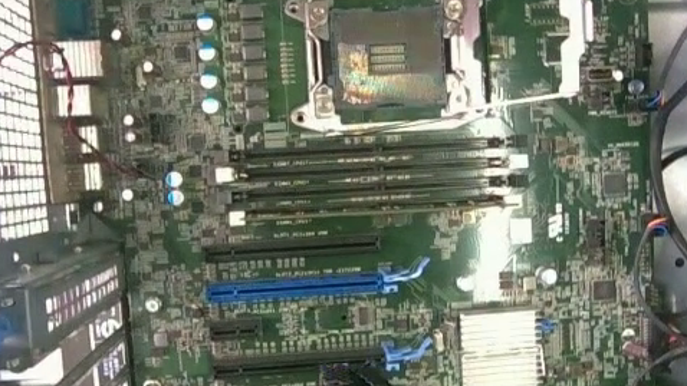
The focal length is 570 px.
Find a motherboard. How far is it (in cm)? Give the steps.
Location: (372, 93)
Endpoints: (105, 170), (646, 154)
Size in pixels = √((646 − 105)² + (170 − 154)²) = 541 px
Actual size ≈ 28.5 cm
Distance from the camera = focal length × actual size ÷ size in pixels = 570 × 28.5 ÷ 541 = 30.0 cm
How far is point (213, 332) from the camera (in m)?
0.289
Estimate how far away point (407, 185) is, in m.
0.294
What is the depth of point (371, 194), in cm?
29.5
